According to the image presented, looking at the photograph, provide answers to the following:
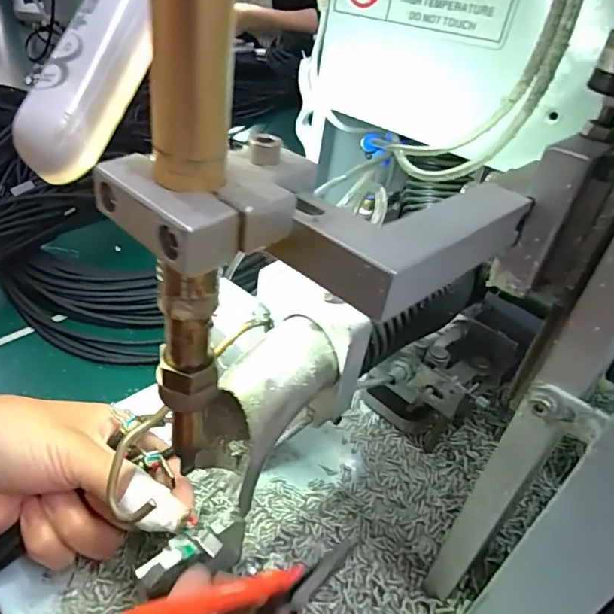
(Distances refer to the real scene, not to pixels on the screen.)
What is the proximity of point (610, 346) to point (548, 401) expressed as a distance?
0.081ft

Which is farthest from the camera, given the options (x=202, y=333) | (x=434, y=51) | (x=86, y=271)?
(x=86, y=271)

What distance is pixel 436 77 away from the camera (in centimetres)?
26.0

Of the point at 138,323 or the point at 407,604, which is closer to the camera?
the point at 407,604

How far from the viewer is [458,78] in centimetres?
25.3

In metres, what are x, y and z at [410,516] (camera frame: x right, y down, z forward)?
(0.053, 0.111, 0.289)

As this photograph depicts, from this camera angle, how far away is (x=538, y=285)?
166mm

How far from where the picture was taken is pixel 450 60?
9.77 inches

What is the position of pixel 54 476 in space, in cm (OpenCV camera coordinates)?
(-10.6, 7.1, 20.3)

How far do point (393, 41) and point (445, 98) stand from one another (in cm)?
4.0

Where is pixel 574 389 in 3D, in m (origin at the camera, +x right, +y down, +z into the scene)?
(0.078, 0.024, 0.166)

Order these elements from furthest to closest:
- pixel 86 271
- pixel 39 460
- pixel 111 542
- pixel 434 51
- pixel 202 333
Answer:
pixel 86 271 → pixel 434 51 → pixel 111 542 → pixel 39 460 → pixel 202 333

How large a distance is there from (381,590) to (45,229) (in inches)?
14.03

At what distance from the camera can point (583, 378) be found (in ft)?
0.535

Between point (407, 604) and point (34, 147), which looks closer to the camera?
point (34, 147)

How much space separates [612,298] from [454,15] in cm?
15.4

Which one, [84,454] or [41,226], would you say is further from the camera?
[41,226]

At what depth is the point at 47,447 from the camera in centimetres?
20.2

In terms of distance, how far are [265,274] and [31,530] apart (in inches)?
5.90

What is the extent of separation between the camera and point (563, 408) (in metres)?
0.168

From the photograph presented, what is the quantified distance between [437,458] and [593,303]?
191mm

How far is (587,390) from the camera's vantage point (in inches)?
6.46

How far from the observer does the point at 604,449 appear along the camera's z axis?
0.160 meters
